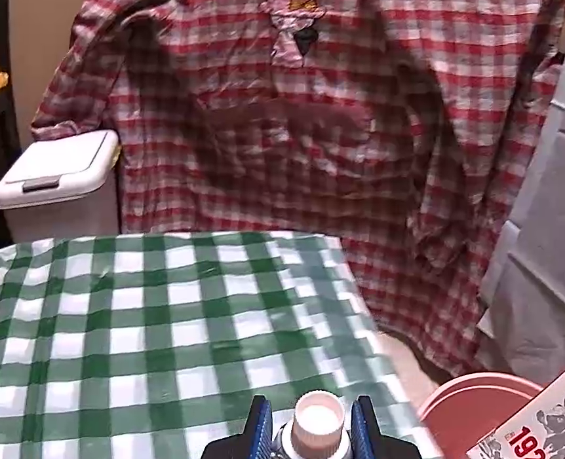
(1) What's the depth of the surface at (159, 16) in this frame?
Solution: 60.1 cm, roughly.
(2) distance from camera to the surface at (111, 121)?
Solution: I'd say 70.3 cm.
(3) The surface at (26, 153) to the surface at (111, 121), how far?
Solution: roughly 17.3 cm
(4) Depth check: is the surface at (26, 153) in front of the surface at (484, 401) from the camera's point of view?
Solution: no
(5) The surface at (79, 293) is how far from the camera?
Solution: 38.8 cm or so.
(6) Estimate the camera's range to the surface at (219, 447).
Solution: 8.8 cm, roughly.
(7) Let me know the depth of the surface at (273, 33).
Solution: Its depth is about 62.9 cm.
